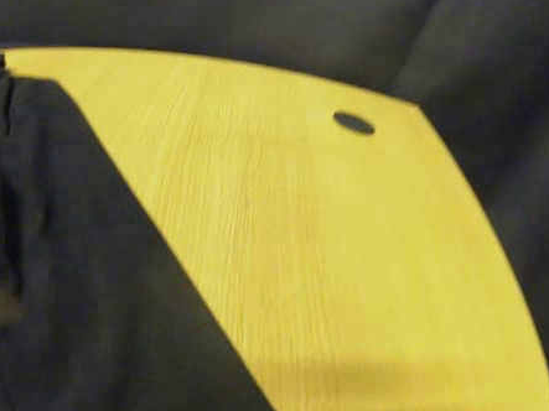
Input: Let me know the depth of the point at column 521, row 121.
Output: It's 72 cm away.
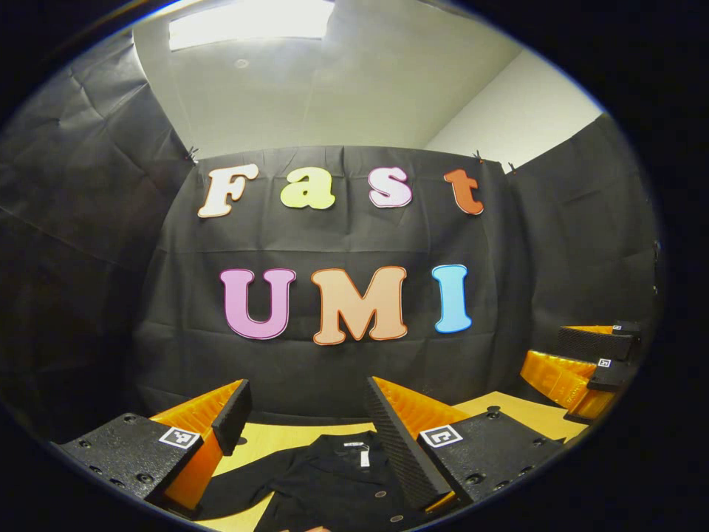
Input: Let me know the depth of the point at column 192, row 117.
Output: It's 156 cm away.
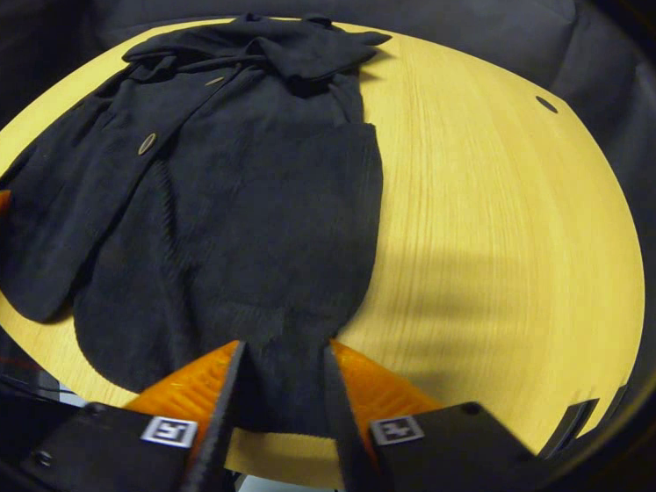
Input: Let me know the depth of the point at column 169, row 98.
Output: It's 22 cm away.
